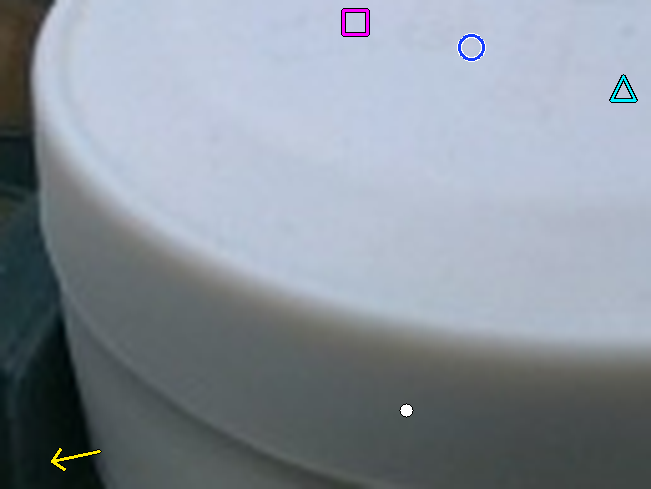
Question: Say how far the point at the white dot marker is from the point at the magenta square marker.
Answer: Around 3.0 centimeters.

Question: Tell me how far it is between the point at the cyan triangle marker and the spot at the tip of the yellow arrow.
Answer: My estimate is 4.6 centimeters.

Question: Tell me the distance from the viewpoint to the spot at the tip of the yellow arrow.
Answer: About 7.7 centimeters from the camera.

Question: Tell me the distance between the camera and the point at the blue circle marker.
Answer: It's roughly 7.2 centimeters from the lens.

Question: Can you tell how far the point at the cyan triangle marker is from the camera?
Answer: Around 6.9 centimeters.

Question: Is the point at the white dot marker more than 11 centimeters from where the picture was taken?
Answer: No.

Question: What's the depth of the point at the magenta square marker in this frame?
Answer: I'd estimate 7.3 centimeters.

